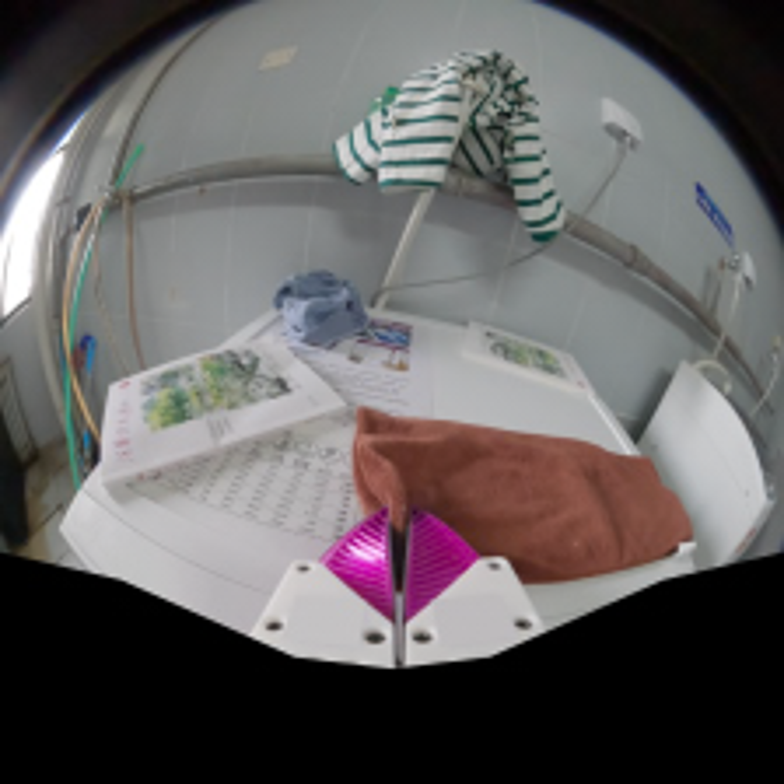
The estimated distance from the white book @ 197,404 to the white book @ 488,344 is 44.3 centimeters.
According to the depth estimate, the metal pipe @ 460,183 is 40.2 centimeters from the camera.
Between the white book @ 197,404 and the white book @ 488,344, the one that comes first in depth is the white book @ 197,404.
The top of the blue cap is 5.7 centimeters above the table.
